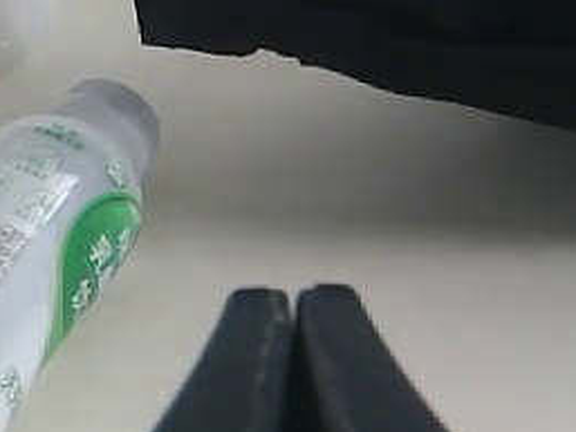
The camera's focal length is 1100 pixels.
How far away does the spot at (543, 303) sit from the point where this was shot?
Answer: approximately 0.36 metres
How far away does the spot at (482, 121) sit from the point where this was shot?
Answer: approximately 0.44 metres
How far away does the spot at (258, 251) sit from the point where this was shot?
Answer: approximately 0.39 metres
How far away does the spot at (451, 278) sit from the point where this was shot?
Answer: approximately 0.37 metres
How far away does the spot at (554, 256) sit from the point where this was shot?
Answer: approximately 0.38 metres
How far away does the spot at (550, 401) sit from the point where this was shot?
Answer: approximately 0.34 metres
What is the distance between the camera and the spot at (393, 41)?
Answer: approximately 0.31 metres
